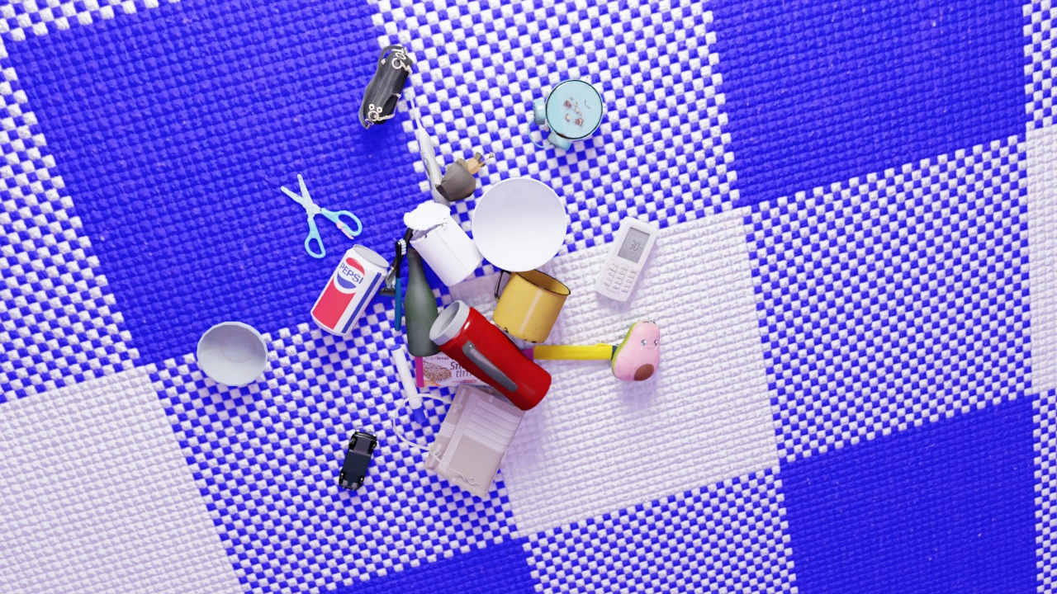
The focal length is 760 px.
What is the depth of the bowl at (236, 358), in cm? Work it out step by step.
Edge pixels: (196, 354), (267, 354)
Physical size across the view ≈ 11.3 cm
Size in the image = 267 - 196 = 71 px
Depth = focal length · physical size / size in the image = 760 · 11.3 / 71 = 121.0 cm
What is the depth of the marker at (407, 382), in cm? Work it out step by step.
Edge pixels: (395, 349), (423, 426)
Physical size across the view ≈ 13.6 cm
Size in the image = √((423 - 395)² + (426 - 349)²) = 82 px
Depth = focal length · physical size / size in the image = 760 · 13.6 / 82 = 126.0 cm
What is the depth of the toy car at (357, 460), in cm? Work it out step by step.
Edge pixels: (366, 432), (347, 489)
Physical size across the view ≈ 10.3 cm
Size in the image = √((366 - 347)² + (489 - 432)²) = 60 px
Depth = focal length · physical size / size in the image = 760 · 10.3 / 60 = 130.5 cm
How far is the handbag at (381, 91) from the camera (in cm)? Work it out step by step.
Edge pixels: (401, 46), (368, 128)
Physical size across the view ≈ 12.8 cm
Size in the image = √((401 - 368)² + (128 - 46)²) = 88 px
Depth = focal length · physical size / size in the image = 760 · 12.8 / 88 = 110.5 cm
